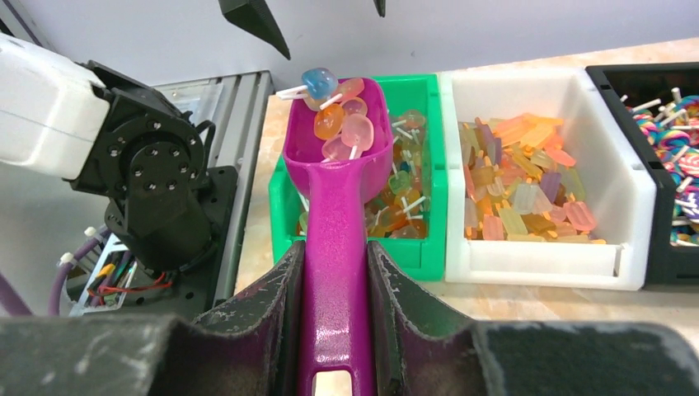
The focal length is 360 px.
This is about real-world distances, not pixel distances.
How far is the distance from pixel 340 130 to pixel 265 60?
0.363 metres

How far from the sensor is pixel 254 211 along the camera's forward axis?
0.342m

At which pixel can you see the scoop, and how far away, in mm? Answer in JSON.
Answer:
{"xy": [331, 206], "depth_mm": 142}

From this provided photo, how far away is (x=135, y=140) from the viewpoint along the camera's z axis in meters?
0.211

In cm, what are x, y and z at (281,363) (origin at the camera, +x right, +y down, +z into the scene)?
(-1.5, 3.7, 8.0)

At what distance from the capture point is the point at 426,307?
8.3cm

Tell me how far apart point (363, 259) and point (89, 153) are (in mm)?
176

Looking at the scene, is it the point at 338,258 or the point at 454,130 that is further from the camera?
the point at 454,130

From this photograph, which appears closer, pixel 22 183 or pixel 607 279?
pixel 607 279

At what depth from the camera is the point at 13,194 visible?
1.303 ft

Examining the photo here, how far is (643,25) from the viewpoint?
493mm

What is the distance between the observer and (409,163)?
12.29 inches

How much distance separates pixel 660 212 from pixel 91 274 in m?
0.428

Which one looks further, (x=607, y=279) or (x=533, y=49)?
(x=533, y=49)

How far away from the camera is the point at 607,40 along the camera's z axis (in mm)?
503

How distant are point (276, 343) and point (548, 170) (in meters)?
0.293

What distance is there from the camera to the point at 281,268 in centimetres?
11.1

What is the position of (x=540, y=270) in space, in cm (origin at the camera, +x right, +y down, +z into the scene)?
(12.3, 4.5, 22.9)
